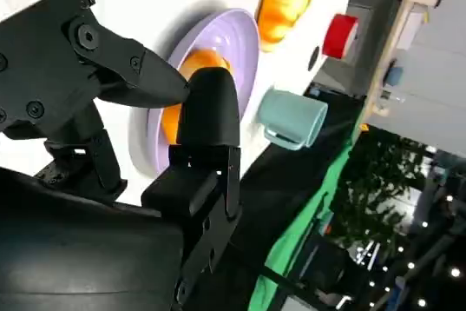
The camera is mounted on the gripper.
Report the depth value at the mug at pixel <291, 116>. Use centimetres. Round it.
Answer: about 55 centimetres
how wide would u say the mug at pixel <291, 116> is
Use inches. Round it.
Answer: about 4 inches
